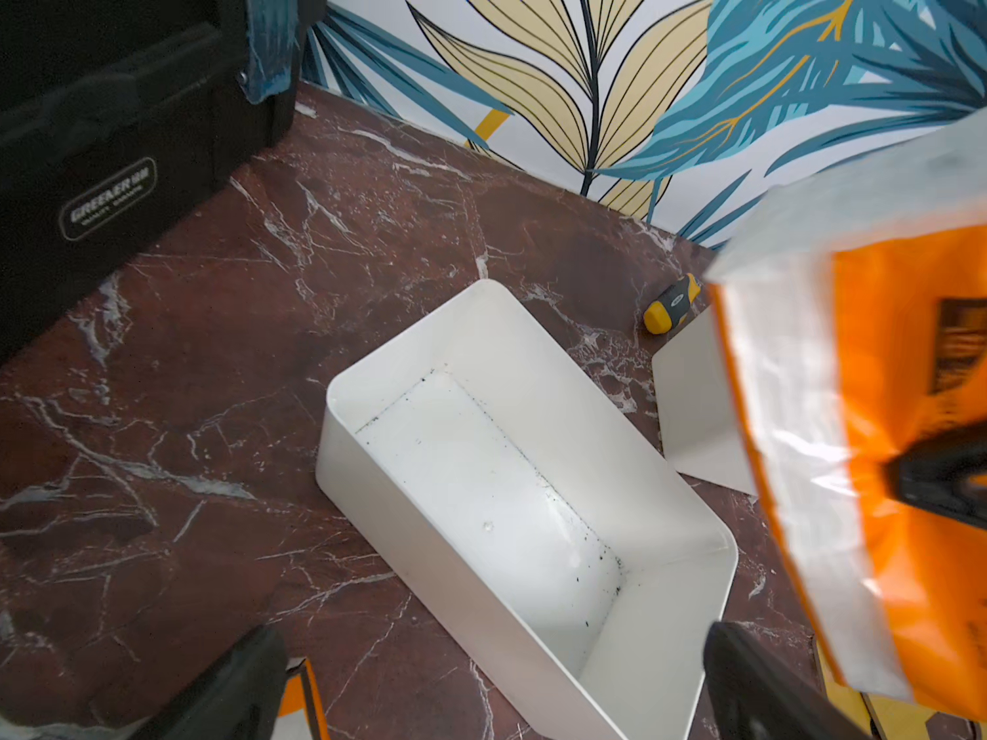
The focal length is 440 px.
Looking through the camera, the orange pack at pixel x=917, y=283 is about 10.1 centimetres away.
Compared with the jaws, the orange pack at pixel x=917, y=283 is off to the right.
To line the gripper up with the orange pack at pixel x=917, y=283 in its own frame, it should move 9.7 centimetres to the right and 6.3 centimetres up.
